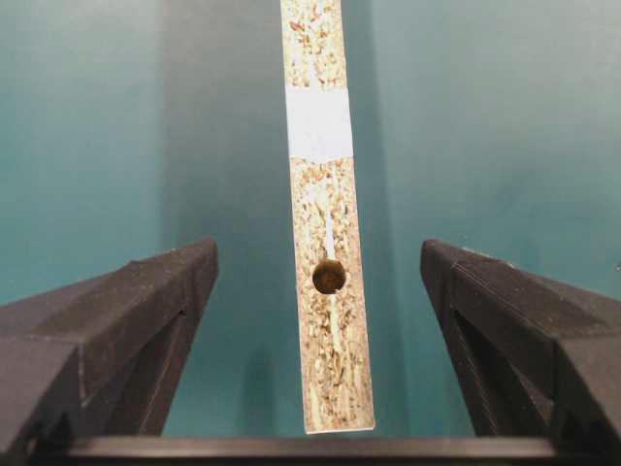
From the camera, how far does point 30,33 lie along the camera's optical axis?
20.3 cm

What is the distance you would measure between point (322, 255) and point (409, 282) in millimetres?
57

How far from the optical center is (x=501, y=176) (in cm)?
19.3

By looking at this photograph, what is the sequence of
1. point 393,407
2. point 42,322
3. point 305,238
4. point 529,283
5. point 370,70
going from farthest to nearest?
point 370,70 → point 393,407 → point 305,238 → point 529,283 → point 42,322

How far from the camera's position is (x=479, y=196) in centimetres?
19.1

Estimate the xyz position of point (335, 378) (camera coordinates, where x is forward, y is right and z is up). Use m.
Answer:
(0.132, 0.008, -0.032)

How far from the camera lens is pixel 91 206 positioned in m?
0.192

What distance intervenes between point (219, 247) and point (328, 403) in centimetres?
7.3

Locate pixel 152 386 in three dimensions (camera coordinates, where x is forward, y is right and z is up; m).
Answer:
(0.119, -0.028, -0.031)

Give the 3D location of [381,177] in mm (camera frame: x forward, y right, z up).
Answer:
(193, 26, 16)

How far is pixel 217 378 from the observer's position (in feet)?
0.596

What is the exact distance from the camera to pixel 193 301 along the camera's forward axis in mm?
134

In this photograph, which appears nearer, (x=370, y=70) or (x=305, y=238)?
(x=305, y=238)

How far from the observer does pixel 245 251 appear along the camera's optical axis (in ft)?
0.620

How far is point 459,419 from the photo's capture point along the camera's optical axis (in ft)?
0.587

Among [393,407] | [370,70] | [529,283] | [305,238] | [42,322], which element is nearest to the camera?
[42,322]

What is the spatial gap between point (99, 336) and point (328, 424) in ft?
0.205

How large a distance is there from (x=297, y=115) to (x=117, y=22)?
9.3 cm

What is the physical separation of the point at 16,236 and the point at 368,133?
11.4 centimetres

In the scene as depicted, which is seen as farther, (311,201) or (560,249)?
(560,249)

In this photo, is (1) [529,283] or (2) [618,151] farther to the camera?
(2) [618,151]

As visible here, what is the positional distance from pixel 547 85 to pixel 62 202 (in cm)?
15.9

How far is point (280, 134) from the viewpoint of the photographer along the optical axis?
0.643 feet
